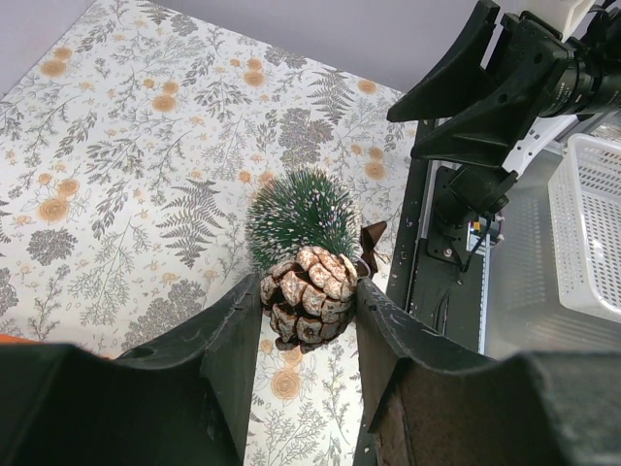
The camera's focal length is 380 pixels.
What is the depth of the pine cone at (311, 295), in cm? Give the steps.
Physical size: about 3.2 cm
Opposite edges: (297, 253), (327, 340)
Apparent size = sqrt((327 - 297)^2 + (340 - 253)^2) = 92 px
Depth = focal length * physical size / apparent size = 380 * 3.2 / 92 = 13.2 cm
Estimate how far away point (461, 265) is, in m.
0.638
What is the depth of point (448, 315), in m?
0.605
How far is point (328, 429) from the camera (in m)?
0.501
